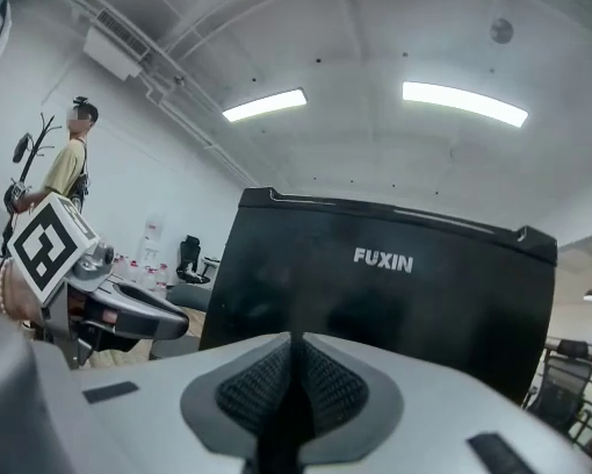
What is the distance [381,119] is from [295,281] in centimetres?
341.5

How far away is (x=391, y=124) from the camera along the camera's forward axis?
2545 mm

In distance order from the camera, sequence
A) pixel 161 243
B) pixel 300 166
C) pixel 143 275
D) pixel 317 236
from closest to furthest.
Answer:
pixel 317 236 → pixel 143 275 → pixel 161 243 → pixel 300 166

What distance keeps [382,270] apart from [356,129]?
11.825ft

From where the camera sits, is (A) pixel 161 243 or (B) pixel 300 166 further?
(B) pixel 300 166

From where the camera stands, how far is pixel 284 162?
186.79 inches

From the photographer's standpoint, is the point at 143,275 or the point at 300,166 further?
the point at 300,166

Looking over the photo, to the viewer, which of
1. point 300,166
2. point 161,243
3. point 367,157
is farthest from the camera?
point 300,166

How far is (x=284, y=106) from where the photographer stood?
1816mm

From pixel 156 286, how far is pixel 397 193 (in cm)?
575.8

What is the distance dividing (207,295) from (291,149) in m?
3.895

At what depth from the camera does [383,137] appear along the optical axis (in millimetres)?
2886

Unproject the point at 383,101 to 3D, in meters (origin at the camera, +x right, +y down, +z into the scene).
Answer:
(1.324, -2.083, 2.171)

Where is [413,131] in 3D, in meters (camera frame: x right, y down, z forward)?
(2.024, -1.846, 2.480)

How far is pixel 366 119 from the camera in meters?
2.628

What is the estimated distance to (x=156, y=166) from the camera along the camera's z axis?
242.5 cm

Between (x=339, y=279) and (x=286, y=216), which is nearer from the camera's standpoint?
(x=339, y=279)

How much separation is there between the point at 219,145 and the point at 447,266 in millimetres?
3615

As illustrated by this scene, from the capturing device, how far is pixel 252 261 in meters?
0.210

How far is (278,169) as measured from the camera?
5.183 m

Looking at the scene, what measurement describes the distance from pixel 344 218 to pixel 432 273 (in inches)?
3.97

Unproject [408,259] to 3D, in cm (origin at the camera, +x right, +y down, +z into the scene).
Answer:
(10.4, 2.0, 14.6)

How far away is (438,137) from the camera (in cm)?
233.8
